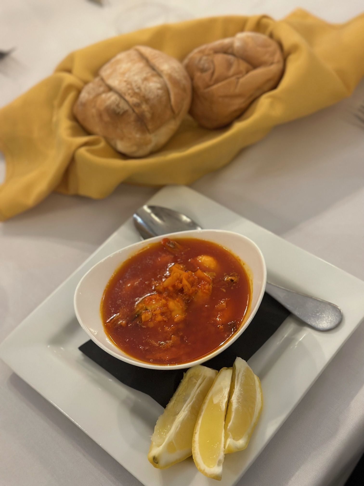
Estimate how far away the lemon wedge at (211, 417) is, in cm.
24.1
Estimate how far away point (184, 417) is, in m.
0.252
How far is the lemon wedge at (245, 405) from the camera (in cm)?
25.1
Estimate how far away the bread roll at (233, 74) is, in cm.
42.6
